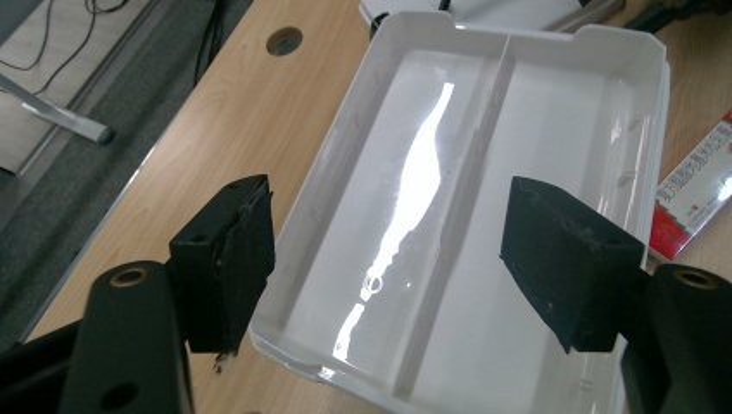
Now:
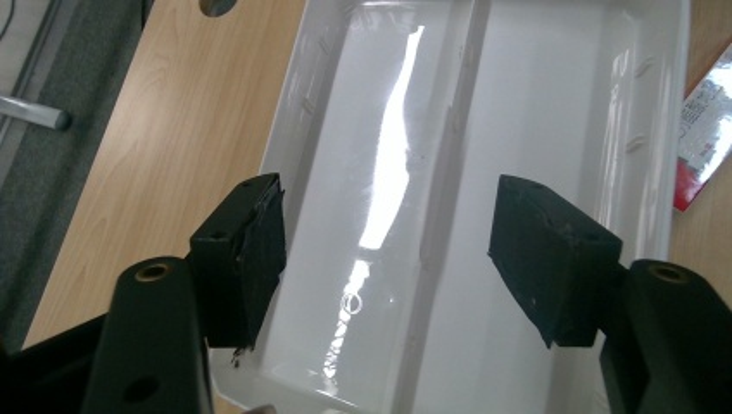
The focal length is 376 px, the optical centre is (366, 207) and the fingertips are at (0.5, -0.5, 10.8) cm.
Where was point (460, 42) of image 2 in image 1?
[488, 87]
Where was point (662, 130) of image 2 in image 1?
[646, 168]
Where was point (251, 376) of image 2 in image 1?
[276, 335]
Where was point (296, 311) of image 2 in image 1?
[322, 285]
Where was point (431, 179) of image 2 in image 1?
[454, 190]
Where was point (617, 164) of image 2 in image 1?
[609, 195]
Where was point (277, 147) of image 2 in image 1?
[327, 152]
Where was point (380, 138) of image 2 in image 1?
[414, 153]
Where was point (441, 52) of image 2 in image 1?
[472, 94]
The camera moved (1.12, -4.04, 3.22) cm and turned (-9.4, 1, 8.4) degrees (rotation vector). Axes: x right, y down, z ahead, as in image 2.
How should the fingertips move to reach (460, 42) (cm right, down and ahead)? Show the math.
Same point in image 1: (488, 87)
Lens distortion: small
Without the rotation = (488, 87) rotated by (9.4, -1, -8.4) degrees = (465, -2)
Shift in y = -2 - 42 = -44 px
Pixels from centre = -2 - 207 = -209 px
Depth = (focal length * move down - pixels from centre * move ahead) / shift = (376 * (-4.04) - (-209) * 3.22) / (-44) = (-1519.04 - (-672.98)) / (-44) = -846.06 / (-44) = 19.2 cm
Right of the camera = (x - centre x) * depth / focal length = (460 - 366) * 19.2 / 376 = 4.8 cm
Down from the camera = (y - centre y) * depth / focal length = (42 - 207) * 19.2 / 376 = -8.4 cm
From the fingertips = (right, down, depth) - fingertips = (4.8, -8.4, 19.2) - (0.5, -0.5, 10.8) = (4.3, -7.9, 8.4) cm
Would closing now pinch that exact spot? no
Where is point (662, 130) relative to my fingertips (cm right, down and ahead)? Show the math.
Same point in image 1: (646, 168)
Lens distortion: small
Without the rotation = (646, 168) rotated by (9.4, -1, -8.4) degrees = (633, 63)
Shift in y = 63 - 130 = -67 px
Pixels from centre = 63 - 207 = -144 px
Depth = (focal length * move down - pixels from centre * move ahead) / shift = (376 * (-4.04) - (-144) * 3.22) / (-67) = (-1519.04 - (-463.68)) / (-67) = -1055.36 / (-67) = 15.8 cm
Right of the camera ≈ 12.6 cm
Down from the camera ≈ -3.3 cm
From the fingertips = (right, down, depth) - fingertips = (12.6, -3.3, 15.8) - (0.5, -0.5, 10.8) = (12.1, -2.8, 5.0) cm
Would closing now pinch that exact spot? no
